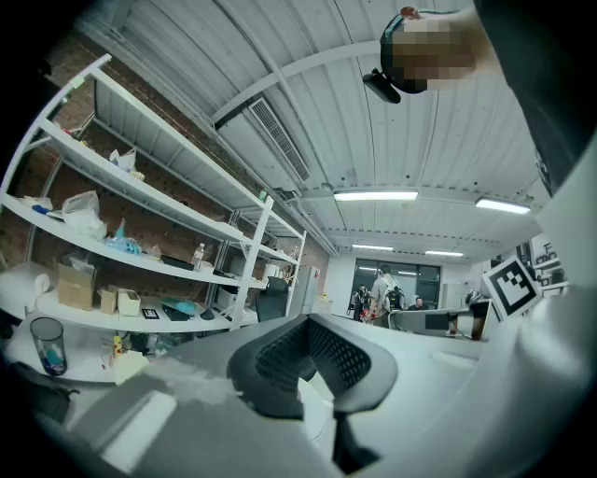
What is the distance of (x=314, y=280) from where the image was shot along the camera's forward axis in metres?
3.003

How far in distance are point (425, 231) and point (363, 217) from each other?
1.733 metres

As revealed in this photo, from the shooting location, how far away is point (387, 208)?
2.533 m

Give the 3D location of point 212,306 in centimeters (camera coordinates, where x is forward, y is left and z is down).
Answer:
(148.3, 111.3, 80.5)

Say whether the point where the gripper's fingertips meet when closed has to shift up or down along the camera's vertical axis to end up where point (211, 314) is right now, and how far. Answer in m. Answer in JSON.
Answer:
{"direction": "down", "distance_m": 0.614}

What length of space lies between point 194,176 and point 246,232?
1075 mm

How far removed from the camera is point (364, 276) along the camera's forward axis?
4909 millimetres

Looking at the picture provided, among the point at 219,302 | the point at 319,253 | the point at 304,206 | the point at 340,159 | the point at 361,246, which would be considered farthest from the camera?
the point at 319,253

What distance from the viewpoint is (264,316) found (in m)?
1.108

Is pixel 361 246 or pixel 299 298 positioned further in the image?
pixel 361 246

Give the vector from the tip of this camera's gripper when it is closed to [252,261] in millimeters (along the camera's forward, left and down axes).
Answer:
(1258, 509, 149)

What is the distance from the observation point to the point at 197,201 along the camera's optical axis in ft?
4.443

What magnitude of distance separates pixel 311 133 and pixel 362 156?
30.02 inches

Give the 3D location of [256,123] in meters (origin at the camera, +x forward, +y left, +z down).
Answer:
(1.247, 0.497, -1.311)

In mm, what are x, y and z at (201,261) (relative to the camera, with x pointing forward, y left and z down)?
(1012, 824, 165)

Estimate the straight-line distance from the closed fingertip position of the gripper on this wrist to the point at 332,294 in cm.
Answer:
532.4

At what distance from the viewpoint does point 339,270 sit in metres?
5.242

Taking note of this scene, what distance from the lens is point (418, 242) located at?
3077 mm

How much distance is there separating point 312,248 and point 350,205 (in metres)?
1.800

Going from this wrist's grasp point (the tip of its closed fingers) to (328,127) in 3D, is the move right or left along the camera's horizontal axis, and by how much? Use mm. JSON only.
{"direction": "right", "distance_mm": 309}

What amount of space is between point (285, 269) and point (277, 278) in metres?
1.570

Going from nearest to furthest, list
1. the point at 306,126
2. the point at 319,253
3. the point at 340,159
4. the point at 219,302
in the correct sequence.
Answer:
the point at 306,126 → the point at 219,302 → the point at 340,159 → the point at 319,253

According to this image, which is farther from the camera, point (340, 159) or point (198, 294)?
point (340, 159)

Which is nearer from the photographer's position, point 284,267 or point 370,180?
point 370,180

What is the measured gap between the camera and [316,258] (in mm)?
4483

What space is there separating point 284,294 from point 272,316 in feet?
0.860

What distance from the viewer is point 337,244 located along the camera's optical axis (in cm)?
504.2
